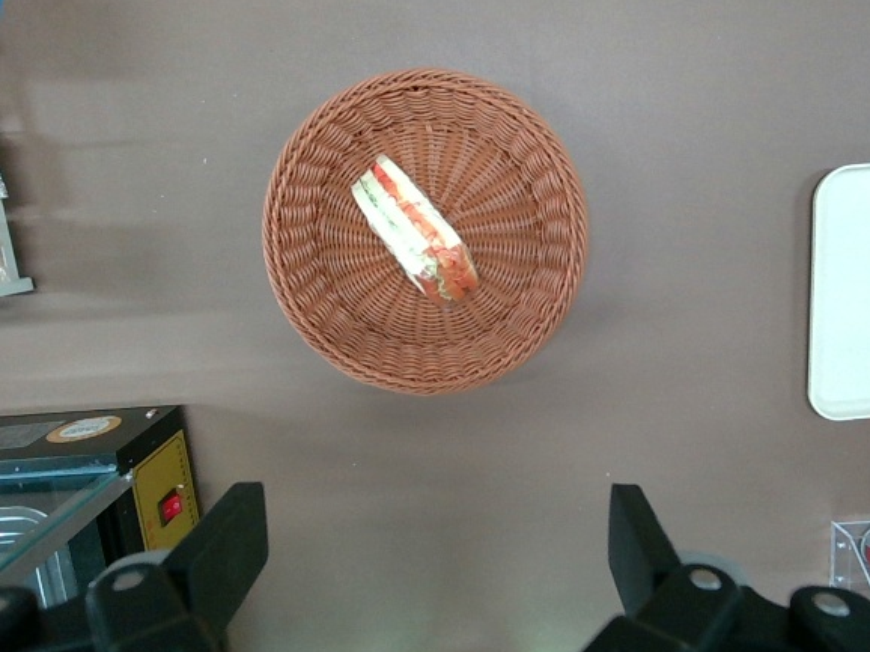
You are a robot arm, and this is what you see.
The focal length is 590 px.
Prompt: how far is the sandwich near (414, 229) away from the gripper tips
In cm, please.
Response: About 32.8 cm

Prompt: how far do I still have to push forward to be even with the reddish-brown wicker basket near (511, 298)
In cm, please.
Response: About 42.1 cm

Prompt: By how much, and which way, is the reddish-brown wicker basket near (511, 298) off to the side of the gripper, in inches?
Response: 1.6 in to the right

